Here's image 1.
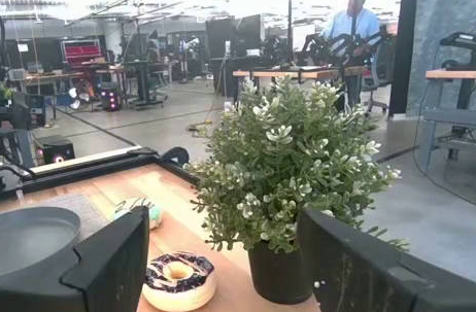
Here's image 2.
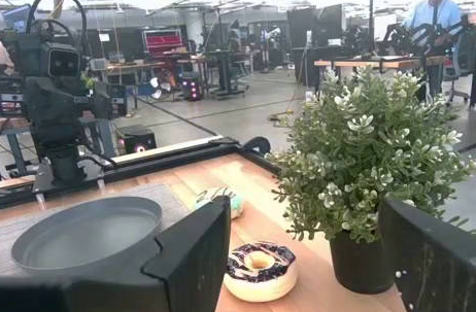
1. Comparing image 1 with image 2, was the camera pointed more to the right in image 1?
yes
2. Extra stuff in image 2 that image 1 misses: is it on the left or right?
left
